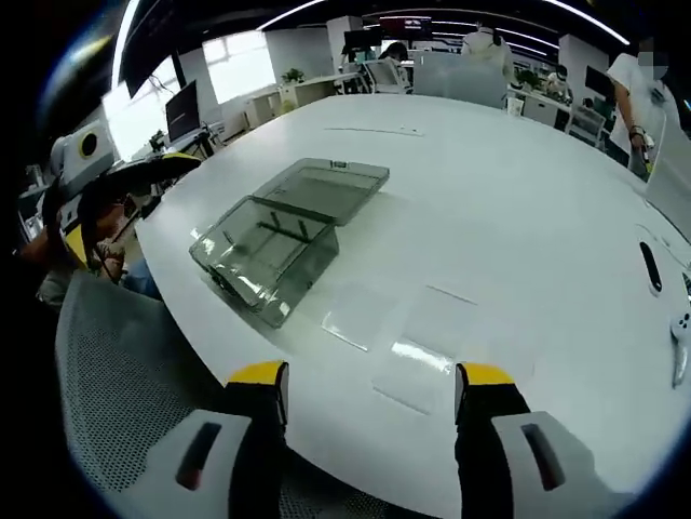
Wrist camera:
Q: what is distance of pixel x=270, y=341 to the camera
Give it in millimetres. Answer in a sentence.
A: Measured from the camera, pixel x=270, y=341 is 193 millimetres away.
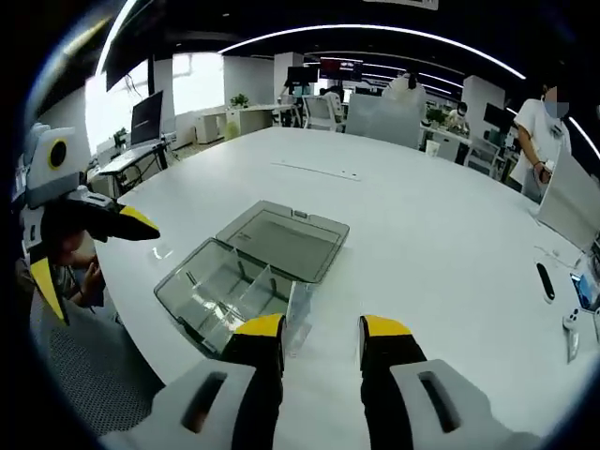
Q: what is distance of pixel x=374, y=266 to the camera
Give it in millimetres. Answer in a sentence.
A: Measured from the camera, pixel x=374, y=266 is 281 millimetres away.
